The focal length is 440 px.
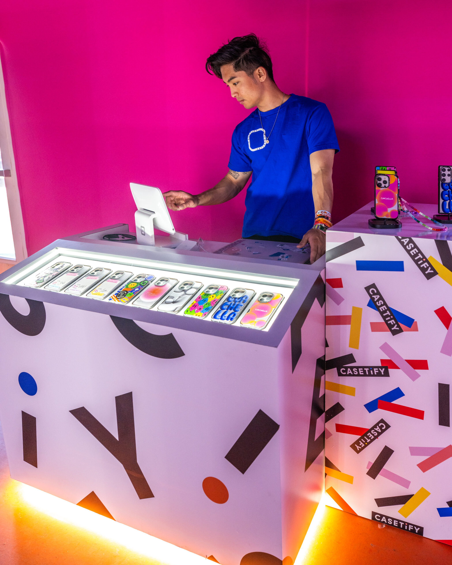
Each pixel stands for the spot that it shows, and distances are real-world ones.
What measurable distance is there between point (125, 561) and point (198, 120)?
2.40 meters

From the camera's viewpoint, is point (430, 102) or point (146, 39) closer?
point (430, 102)

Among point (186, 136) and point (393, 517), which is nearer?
point (393, 517)

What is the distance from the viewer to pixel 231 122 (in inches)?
106

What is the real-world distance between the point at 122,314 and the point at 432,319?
962 mm

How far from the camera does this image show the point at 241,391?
1.22 meters

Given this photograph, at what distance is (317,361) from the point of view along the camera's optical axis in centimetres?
150

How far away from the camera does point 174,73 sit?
9.20ft

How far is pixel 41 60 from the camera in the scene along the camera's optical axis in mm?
3398

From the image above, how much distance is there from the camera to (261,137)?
6.98 feet

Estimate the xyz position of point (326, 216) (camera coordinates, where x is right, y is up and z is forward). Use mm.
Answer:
(396, 258, 1715)

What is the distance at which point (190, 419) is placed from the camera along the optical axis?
134cm

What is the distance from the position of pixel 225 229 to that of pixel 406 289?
5.70 ft

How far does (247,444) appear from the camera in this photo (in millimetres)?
1259

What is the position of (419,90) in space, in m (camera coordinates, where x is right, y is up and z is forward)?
(0.92, 0.91, 2.06)

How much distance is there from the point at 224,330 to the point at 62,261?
915 millimetres

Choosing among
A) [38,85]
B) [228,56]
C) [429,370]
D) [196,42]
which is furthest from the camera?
[38,85]

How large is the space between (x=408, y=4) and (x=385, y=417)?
1824mm

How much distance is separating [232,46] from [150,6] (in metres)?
1.19

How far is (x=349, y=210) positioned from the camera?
2420 mm

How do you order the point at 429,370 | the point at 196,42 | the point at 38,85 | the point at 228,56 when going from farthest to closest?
the point at 38,85
the point at 196,42
the point at 228,56
the point at 429,370

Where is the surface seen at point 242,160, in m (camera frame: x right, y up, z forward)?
(0.09, 0.64, 2.29)
